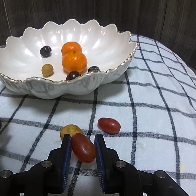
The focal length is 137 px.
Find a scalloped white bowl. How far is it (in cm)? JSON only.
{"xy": [28, 84], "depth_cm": 14.8}
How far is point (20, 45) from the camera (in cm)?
29.3
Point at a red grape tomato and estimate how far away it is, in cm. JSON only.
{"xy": [83, 147], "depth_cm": 11.7}
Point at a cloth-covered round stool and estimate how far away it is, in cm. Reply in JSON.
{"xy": [180, 125], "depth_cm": 16.4}
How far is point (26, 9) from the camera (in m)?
0.426
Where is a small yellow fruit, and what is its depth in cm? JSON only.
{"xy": [71, 129], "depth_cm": 15.2}
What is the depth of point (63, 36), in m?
0.336
